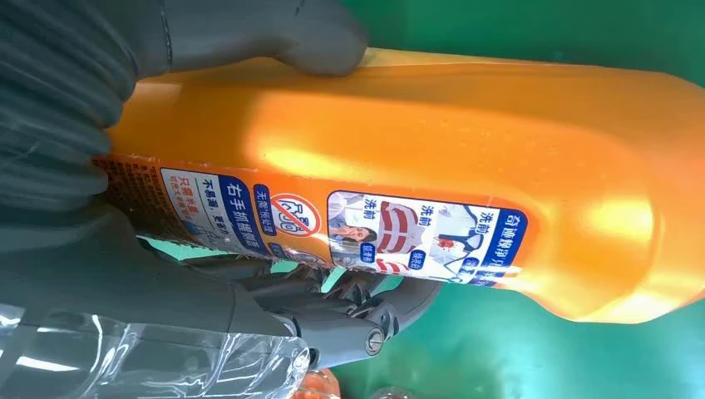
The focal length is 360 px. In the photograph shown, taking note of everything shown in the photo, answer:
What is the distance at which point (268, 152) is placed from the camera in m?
0.099

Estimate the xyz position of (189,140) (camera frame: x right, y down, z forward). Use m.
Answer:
(-0.047, -0.019, 0.104)

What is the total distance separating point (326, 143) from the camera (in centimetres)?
9.7

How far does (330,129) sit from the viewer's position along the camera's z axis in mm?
97

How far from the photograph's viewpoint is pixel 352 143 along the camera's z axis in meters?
0.096

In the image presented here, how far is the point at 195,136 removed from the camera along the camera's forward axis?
0.341 feet

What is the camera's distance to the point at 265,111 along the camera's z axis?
99mm

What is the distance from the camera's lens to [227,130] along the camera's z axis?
102mm

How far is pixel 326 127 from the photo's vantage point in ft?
0.318

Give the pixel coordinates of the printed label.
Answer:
(332,229)

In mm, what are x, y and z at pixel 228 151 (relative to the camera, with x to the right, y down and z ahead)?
(-35, -15, 101)
